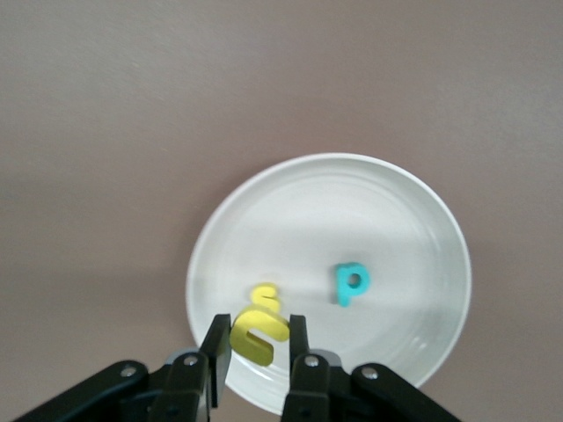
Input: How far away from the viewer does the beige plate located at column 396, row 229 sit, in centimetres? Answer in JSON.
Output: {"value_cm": 24.9}
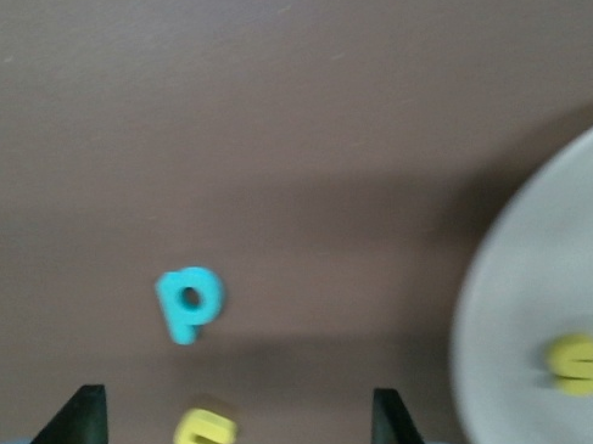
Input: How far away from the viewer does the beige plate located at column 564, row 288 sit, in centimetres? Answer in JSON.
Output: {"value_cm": 19.4}
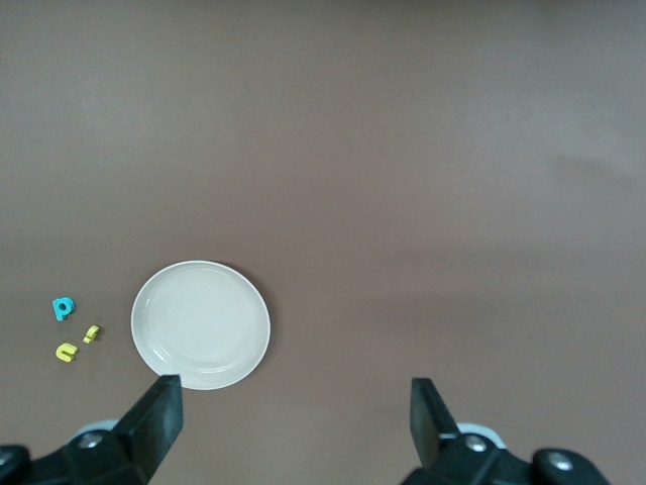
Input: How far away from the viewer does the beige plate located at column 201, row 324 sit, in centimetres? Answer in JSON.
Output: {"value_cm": 58.2}
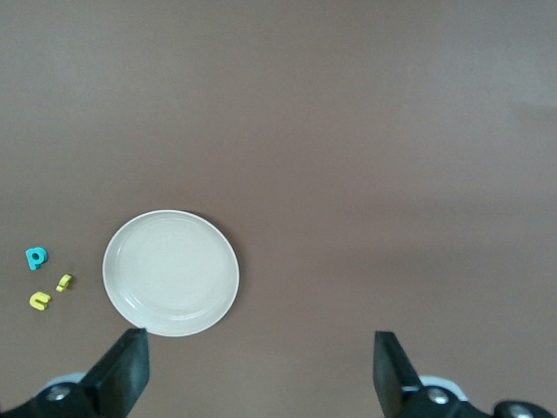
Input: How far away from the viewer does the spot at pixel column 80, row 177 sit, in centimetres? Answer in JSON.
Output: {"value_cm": 56.2}
